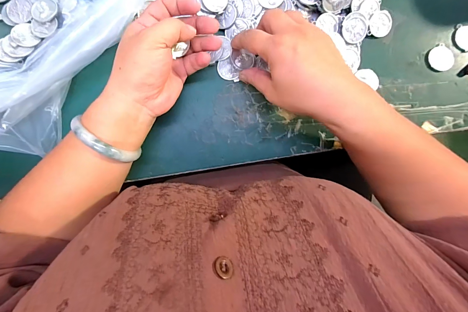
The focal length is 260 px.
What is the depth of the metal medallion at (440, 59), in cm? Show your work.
Opposite edges: (426, 58), (454, 58)
Real size ~ 3.4 cm
Size in pixels = 454 - 426 = 28 px
Distance = focal length * real size / size in pixels = 260 * 3.4 / 28 = 31.6 cm
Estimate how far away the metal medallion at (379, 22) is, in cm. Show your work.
Opposite edges: (380, 10), (380, 38)
Real size ~ 3.3 cm
Size in pixels = 38 - 10 = 28 px
Distance = focal length * real size / size in pixels = 260 * 3.3 / 28 = 30.6 cm
